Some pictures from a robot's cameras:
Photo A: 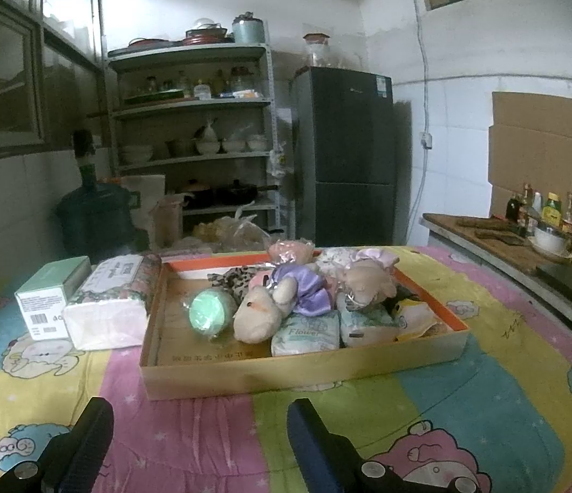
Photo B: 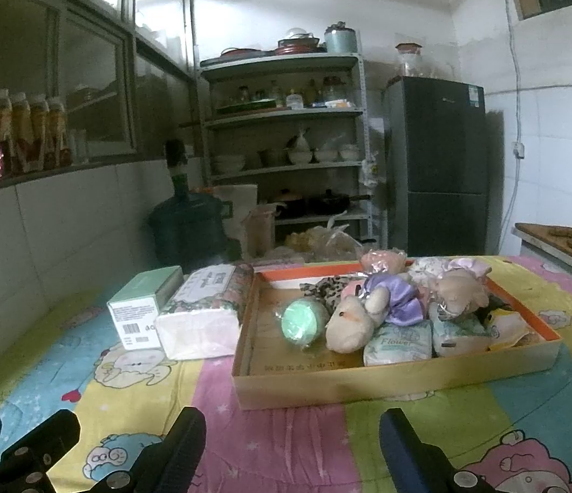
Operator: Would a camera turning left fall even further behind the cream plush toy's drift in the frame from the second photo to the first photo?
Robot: No.
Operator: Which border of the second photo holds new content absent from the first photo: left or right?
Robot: Left.
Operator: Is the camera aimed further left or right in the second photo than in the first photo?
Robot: Left.
